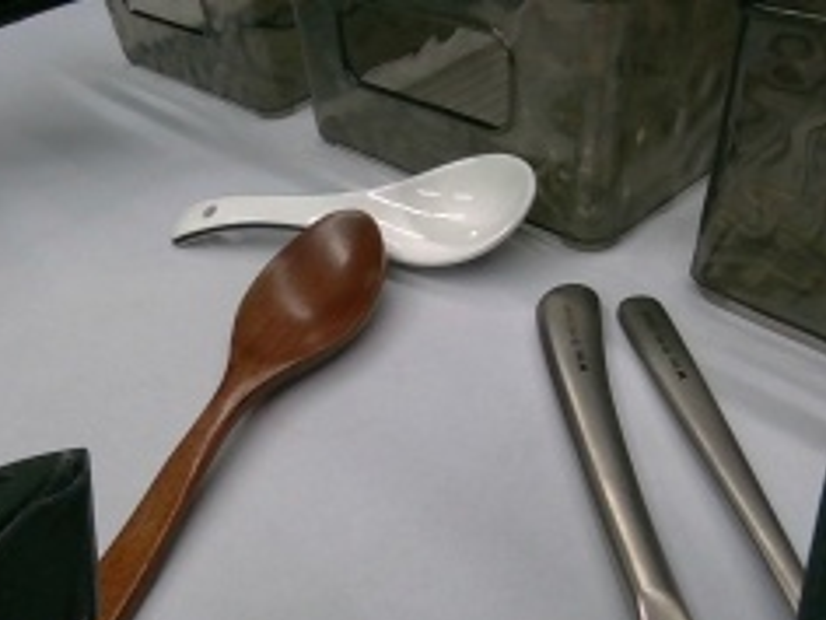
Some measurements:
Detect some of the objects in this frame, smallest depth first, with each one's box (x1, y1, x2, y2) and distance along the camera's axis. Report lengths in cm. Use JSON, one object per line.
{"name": "translucent gray plastic bin", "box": [294, 0, 738, 249], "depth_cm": 20.7}
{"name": "white ceramic spoon", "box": [172, 154, 536, 266], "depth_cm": 23.9}
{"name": "translucent gray plastic bin", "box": [105, 0, 308, 116], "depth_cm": 32.7}

